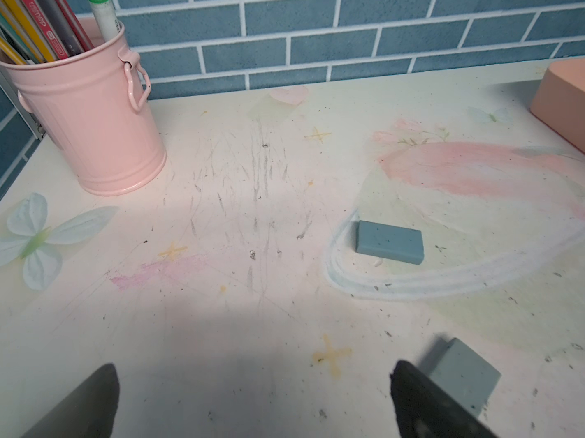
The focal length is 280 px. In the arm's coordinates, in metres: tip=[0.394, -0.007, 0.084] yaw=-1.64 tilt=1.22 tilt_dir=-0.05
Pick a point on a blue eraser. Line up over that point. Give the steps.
Blue eraser: at (388, 241)
Where the gripper would land: (261, 410)
Offset right in the picture ≈ 0.098 m
Offset up in the picture ≈ 0.099 m
Picture right, in the arm's axes = (cos(yaw), sin(yaw)) = (cos(-1.64), sin(-1.64)) = (-0.069, -0.998)
Picture up, in the arm's axes = (-sin(yaw), cos(yaw)) = (0.998, -0.069)
Move = offset right × picture right + offset up × picture up = 0.098 × (-0.069, -0.998) + 0.099 × (0.998, -0.069) = (0.092, -0.105) m
Goal = tip + move = (0.394, -0.007) + (0.092, -0.105) = (0.486, -0.112) m
Length of the move = √(0.092² + (-0.105)²) = 0.140 m
Lined up before moving (within 0.02 m)? 0.140 ≥ 0.02, so no
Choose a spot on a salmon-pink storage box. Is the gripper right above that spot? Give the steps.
Salmon-pink storage box: at (582, 104)
Where the gripper would land: (261, 410)
Offset right in the picture ≈ 0.308 m
Offset up in the picture ≈ 0.218 m
Picture right, in the arm's axes = (cos(yaw), sin(yaw)) = (cos(-1.64), sin(-1.64)) = (-0.069, -0.998)
Picture up, in the arm's axes = (-sin(yaw), cos(yaw)) = (0.998, -0.069)
Move = offset right × picture right + offset up × picture up = 0.308 × (-0.069, -0.998) + 0.218 × (0.998, -0.069) = (0.196, -0.322) m
Goal = tip + move = (0.394, -0.007) + (0.196, -0.322) = (0.590, -0.329) m
Length of the move = √(0.196² + (-0.322)²) = 0.377 m
Lined up (within 0.02 m)? 0.377 ≥ 0.02, so no
